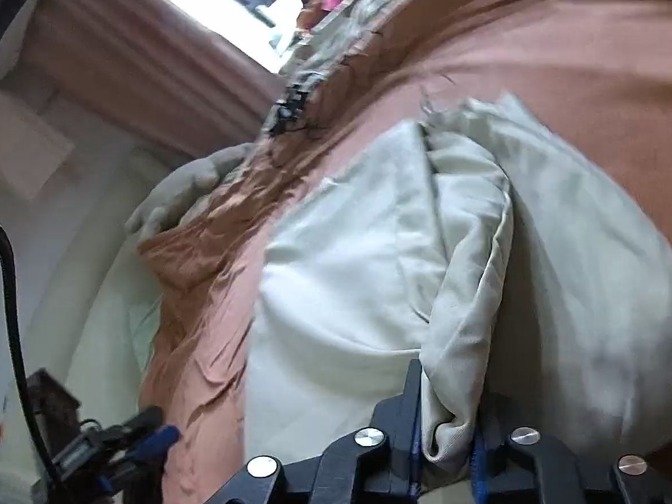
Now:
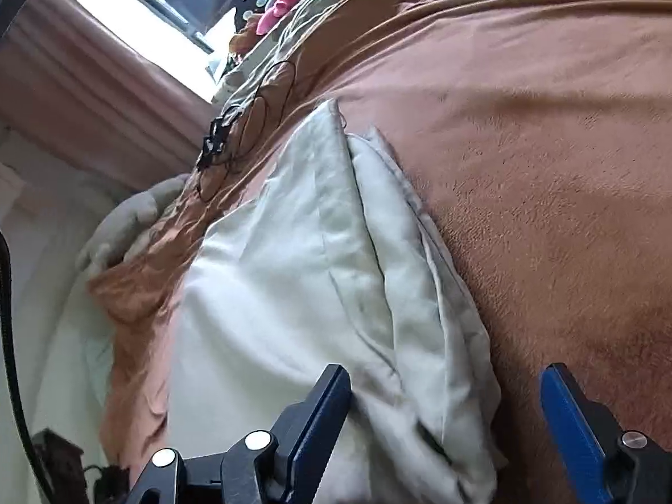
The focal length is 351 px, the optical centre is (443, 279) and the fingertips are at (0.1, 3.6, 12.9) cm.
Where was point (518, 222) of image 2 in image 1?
out of view
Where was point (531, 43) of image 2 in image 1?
[671, 38]
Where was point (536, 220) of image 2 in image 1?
out of view
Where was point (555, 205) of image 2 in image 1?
out of view
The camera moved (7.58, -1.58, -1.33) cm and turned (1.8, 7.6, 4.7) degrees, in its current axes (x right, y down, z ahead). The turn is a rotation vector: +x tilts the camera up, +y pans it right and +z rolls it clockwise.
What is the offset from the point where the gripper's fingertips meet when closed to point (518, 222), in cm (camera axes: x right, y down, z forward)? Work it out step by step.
In image 1: out of view, so can't triangulate
Estimated depth: about 17.0 cm
Right of the camera = (x - centre x) * depth / focal length = (518 - 443) * 17.0 / 351 = 3.6 cm
Down from the camera = (y - centre y) * depth / focal length = (222 - 279) * 17.0 / 351 = -2.8 cm
Offset = (right, down, depth) - fingertips = (3.6, -2.8, 17.0) - (0.1, 3.6, 12.9) = (3.5, -6.4, 4.1) cm
Between the fingers? no
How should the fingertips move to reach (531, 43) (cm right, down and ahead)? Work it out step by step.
In image 1: (671, 38)
Lens distortion: too large to triangulate
Estimated depth: about 24.0 cm
Right of the camera: about 7.4 cm
Down from the camera: about -19.9 cm
Offset = (right, down, depth) - fingertips = (7.4, -19.9, 24.0) - (0.1, 3.6, 12.9) = (7.3, -23.5, 11.1) cm
Between the fingers? no
